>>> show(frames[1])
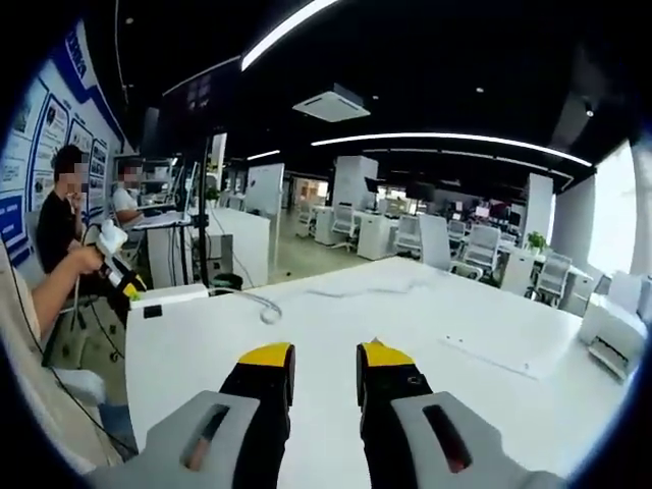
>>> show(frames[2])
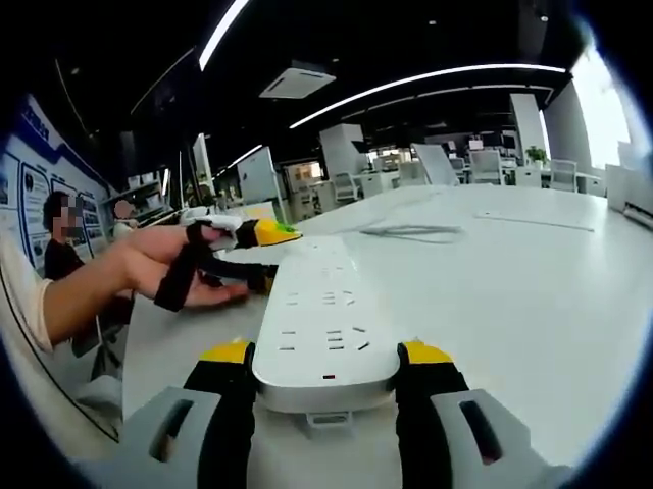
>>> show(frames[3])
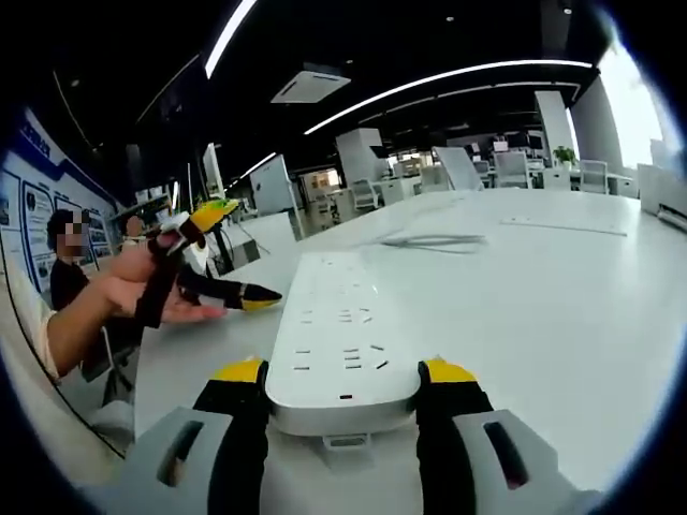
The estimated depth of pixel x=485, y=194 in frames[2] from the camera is 55.6 centimeters.
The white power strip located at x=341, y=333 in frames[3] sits 12.5 centimeters from the camera.
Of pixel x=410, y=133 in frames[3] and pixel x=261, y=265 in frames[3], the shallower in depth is pixel x=261, y=265 in frames[3].
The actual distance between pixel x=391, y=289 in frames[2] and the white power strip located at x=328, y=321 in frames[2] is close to 10.5 centimeters.
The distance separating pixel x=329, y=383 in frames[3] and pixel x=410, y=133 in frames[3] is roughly 638.9 centimeters.
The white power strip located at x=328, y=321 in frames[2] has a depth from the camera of 12.1 centimeters.
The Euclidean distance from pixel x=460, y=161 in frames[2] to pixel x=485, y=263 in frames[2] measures 536.4 centimeters.
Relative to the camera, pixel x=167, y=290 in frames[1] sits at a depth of 45.1 centimeters.
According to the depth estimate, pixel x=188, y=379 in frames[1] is 23.3 centimeters from the camera.
